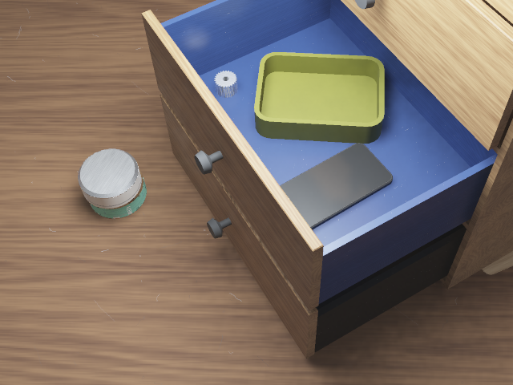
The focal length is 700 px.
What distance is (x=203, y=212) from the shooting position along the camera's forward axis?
1.016 meters

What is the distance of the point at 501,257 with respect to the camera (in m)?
0.955

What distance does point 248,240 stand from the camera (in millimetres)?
866

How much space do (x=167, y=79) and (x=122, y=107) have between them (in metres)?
0.283

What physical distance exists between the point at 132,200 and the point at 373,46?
0.397 meters

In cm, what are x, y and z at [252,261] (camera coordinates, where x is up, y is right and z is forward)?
(-8.8, -0.5, 90.0)

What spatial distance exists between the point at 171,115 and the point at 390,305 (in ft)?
1.265

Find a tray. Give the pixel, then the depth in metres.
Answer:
(320, 97), 0.920 metres

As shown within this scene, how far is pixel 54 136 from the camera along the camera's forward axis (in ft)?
3.625

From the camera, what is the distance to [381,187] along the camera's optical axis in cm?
83.3

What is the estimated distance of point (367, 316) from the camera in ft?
2.907

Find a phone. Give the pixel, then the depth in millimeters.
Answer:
[337, 184], 835 millimeters

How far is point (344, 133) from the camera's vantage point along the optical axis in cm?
86.6

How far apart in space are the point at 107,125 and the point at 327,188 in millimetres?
440

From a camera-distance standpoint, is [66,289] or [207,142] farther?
[66,289]

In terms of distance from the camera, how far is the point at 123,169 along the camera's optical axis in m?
0.977

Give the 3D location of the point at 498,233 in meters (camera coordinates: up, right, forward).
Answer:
(-0.050, 0.301, 0.866)

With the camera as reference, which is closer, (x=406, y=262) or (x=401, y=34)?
(x=401, y=34)

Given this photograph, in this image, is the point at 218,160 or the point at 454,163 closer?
the point at 218,160
